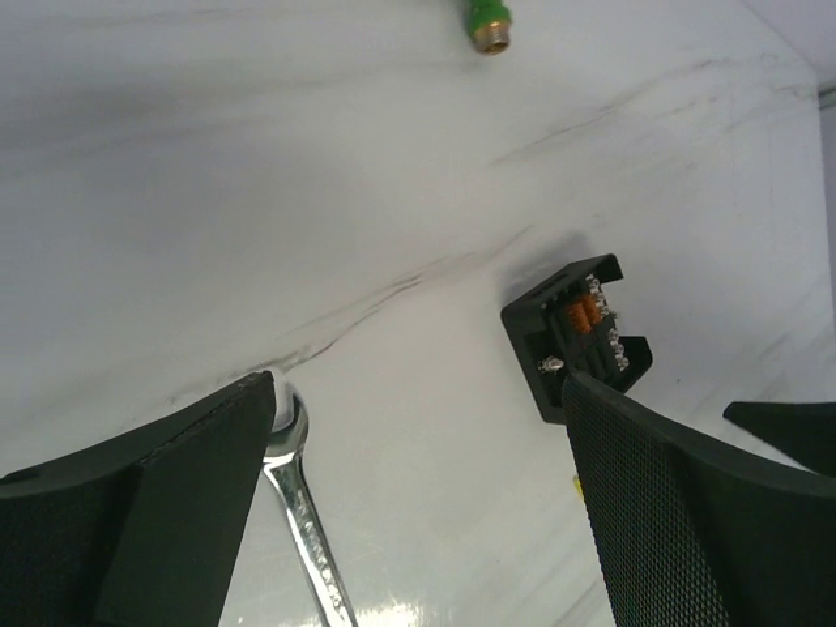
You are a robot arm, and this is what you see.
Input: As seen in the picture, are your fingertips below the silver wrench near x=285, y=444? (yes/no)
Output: No.
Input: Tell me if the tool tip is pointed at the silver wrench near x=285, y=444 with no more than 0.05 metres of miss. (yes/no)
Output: No.
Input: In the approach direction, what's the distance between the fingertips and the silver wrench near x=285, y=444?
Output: 23 millimetres.
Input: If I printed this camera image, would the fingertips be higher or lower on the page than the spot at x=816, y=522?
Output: Higher.
